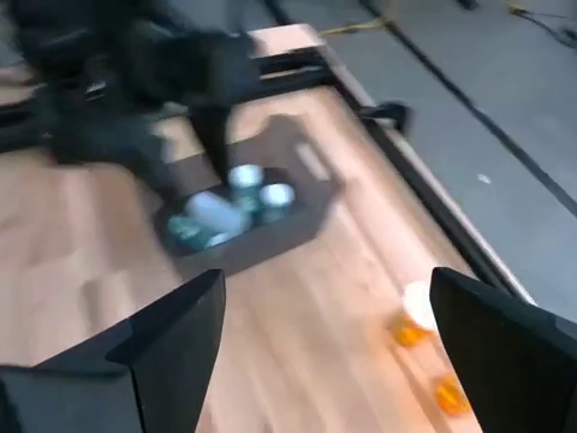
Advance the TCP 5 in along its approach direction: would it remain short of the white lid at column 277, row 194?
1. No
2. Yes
2.
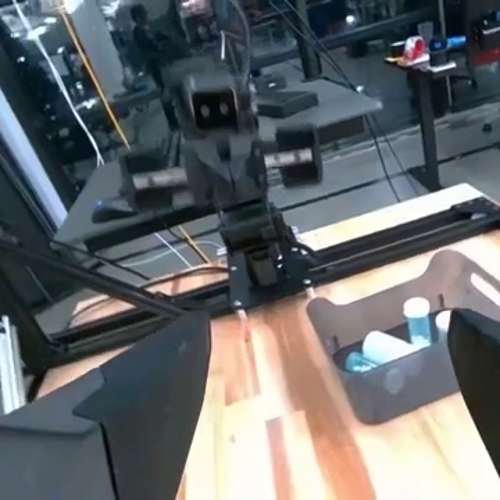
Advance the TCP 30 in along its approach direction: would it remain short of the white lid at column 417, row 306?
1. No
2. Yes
1.
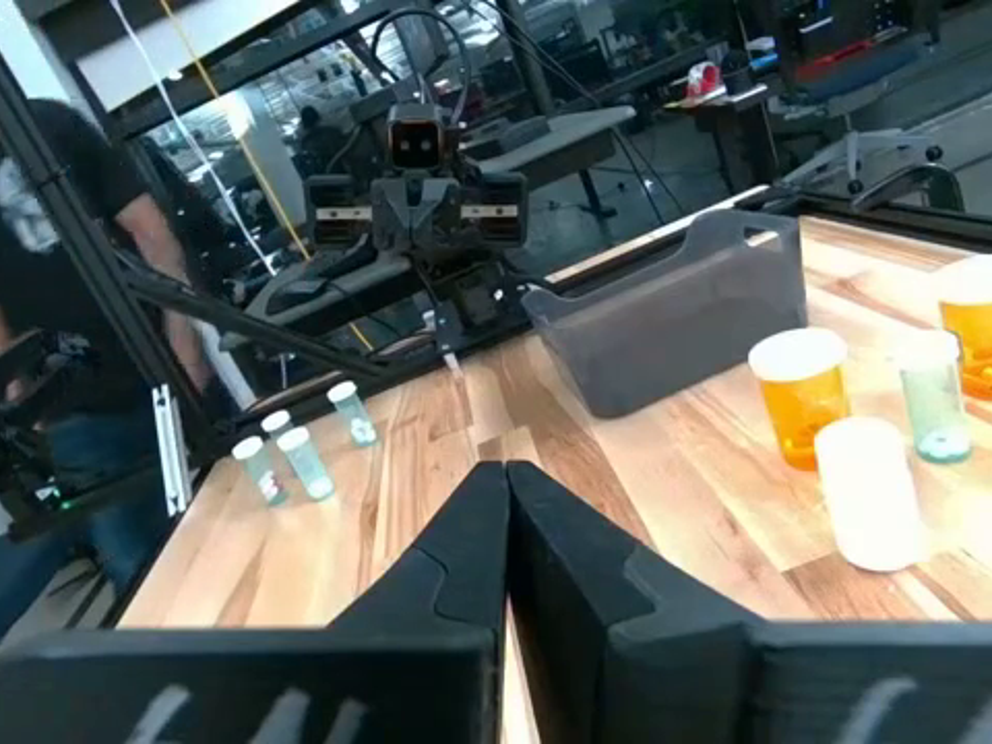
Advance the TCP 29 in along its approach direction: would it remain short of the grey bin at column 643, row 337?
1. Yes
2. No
2.
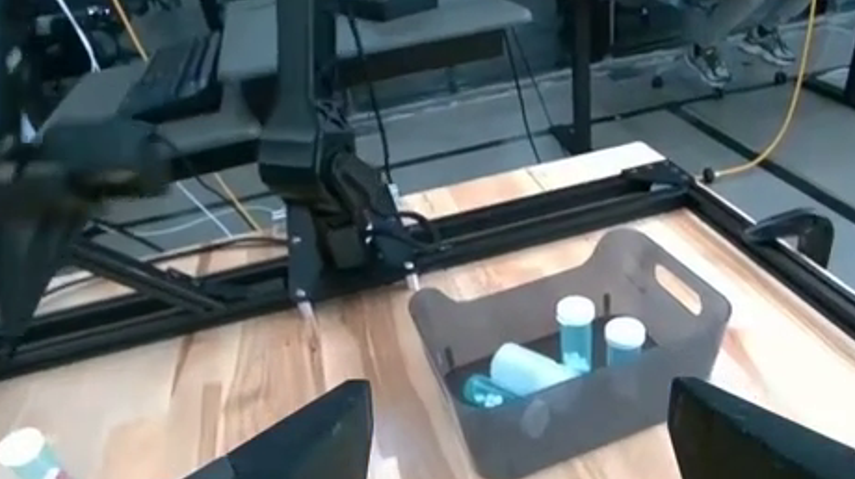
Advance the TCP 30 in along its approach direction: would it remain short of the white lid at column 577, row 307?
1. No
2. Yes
1.
